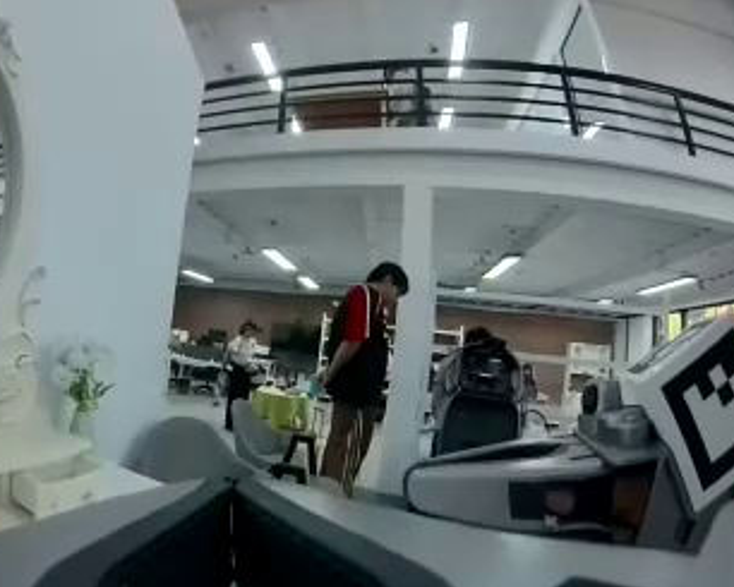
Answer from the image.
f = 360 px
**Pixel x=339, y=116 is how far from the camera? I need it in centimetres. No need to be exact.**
320

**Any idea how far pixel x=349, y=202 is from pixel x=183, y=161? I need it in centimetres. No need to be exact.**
254

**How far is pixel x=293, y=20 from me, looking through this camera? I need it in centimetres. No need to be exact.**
379

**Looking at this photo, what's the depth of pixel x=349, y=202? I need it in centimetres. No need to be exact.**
354

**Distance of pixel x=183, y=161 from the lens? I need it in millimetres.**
1080

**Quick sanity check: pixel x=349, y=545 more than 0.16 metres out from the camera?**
No.

